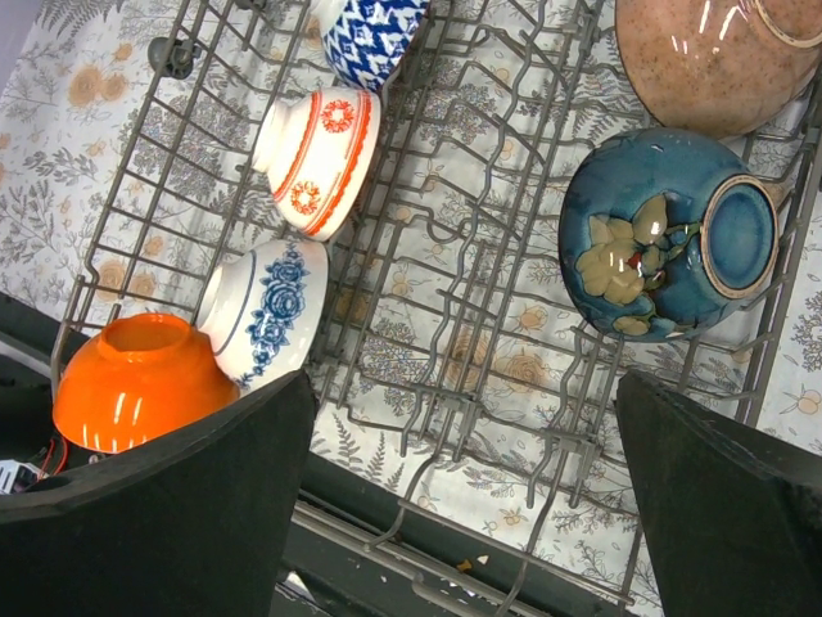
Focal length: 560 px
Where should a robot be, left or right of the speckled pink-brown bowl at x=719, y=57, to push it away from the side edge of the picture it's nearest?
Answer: Right.
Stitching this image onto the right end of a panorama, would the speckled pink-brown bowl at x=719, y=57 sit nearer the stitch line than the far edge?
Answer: No.
